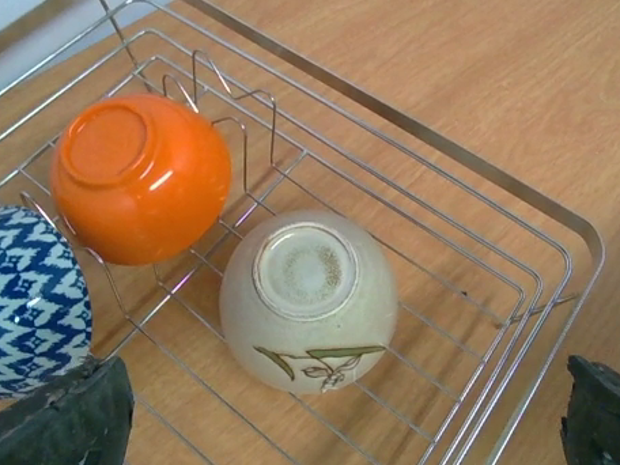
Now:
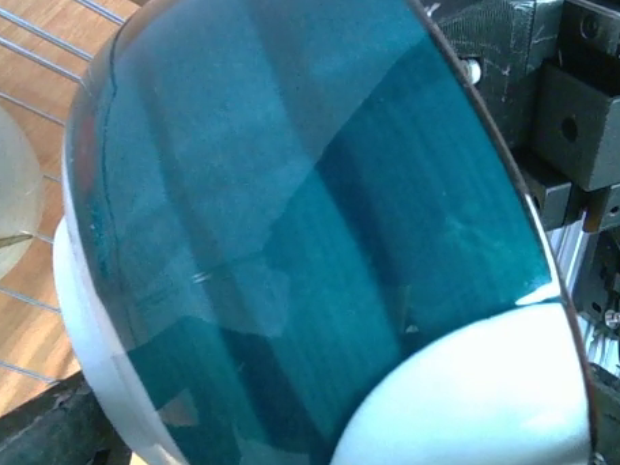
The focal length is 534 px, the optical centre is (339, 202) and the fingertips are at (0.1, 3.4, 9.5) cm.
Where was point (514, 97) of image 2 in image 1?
out of view
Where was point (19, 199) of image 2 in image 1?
[384, 319]
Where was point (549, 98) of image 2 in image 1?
out of view
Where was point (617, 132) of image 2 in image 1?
out of view
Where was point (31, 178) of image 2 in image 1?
[392, 305]
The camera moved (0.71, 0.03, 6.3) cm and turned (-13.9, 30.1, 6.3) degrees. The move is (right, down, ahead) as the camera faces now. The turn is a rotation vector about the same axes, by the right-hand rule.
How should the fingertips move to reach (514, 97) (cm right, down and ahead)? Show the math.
Match in image 1: out of view, so can't triangulate
Estimated depth: about 14.3 cm
Right of the camera = (x - centre x) * depth / focal length = (514 - 339) * 14.3 / 534 = 4.7 cm
Down from the camera = (y - centre y) * depth / focal length = (97 - 202) * 14.3 / 534 = -2.8 cm
From the fingertips = (right, down, depth) - fingertips = (4.7, -2.8, 14.3) - (0.1, 3.4, 9.5) = (4.6, -6.2, 4.8) cm
Would closing now pinch that exact spot? no
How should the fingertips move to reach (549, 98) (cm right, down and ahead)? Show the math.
Match in image 1: out of view, so can't triangulate
Estimated depth: about 14.1 cm
Right of the camera = (x - centre x) * depth / focal length = (549 - 339) * 14.1 / 534 = 5.5 cm
Down from the camera = (y - centre y) * depth / focal length = (98 - 202) * 14.1 / 534 = -2.7 cm
From the fingertips = (right, down, depth) - fingertips = (5.5, -2.7, 14.1) - (0.1, 3.4, 9.5) = (5.4, -6.1, 4.6) cm
Would closing now pinch that exact spot? no
